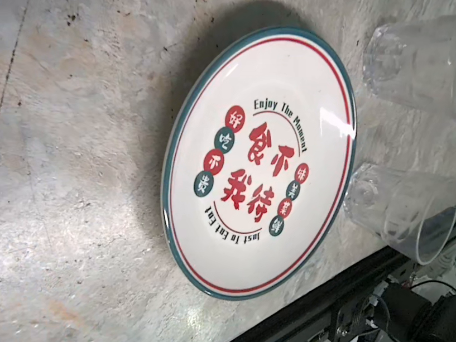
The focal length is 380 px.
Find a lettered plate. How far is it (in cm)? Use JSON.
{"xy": [259, 155], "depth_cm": 29.6}
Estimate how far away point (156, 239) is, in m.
0.263
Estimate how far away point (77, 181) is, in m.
0.215
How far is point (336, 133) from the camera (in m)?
0.336
